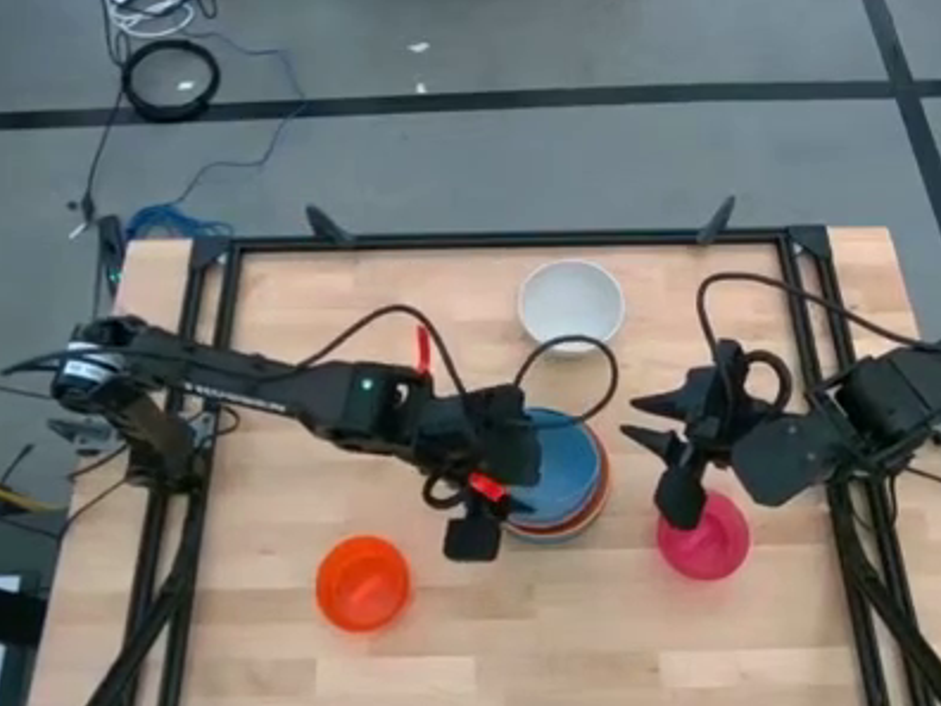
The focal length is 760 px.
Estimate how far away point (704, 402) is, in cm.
63.2
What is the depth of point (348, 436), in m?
0.66
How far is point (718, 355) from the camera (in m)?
0.72
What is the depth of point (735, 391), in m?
0.66
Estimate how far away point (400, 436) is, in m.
0.67
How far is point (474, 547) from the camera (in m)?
0.73
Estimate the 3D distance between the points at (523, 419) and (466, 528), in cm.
12.2
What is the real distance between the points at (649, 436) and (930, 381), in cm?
24.1
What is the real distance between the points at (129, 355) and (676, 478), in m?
0.48
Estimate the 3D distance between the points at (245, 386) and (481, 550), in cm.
26.9
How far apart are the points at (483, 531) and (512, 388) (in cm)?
15.5
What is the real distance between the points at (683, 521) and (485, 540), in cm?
19.1
